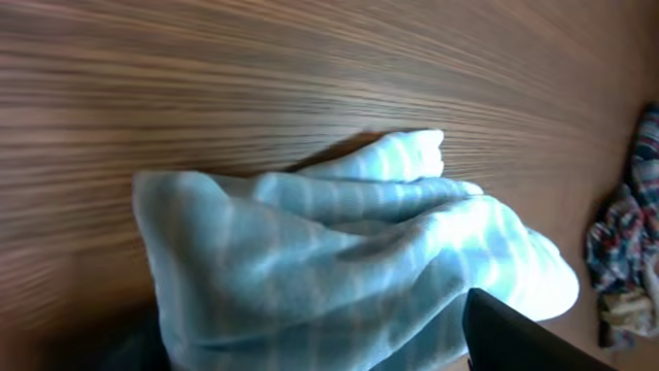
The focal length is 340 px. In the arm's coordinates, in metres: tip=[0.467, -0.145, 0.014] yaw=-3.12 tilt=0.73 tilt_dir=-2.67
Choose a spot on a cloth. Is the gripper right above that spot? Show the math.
Cloth: at (319, 263)
Spot straight below the gripper: (327, 304)
Offset right in the image ≈ -0.003 m
Offset up in the image ≈ 0.013 m
Image right, in the arm's axes = (cos(yaw), sin(yaw)) = (cos(-3.12), sin(-3.12)) = (-1.000, -0.022)
Image up, in the arm's axes = (-sin(yaw), cos(yaw)) = (0.022, -1.000)
Move = offset right × image right + offset up × image up = -0.003 × (-1.000, -0.022) + 0.013 × (0.022, -1.000) = (0.003, -0.013) m
Goal = tip + move = (0.467, -0.145) + (0.003, -0.013) = (0.470, -0.158) m
Distance to move = √(0.003² + (-0.013)²) = 0.013 m
Lined up (within 0.02 m)? 0.013 < 0.02, so yes
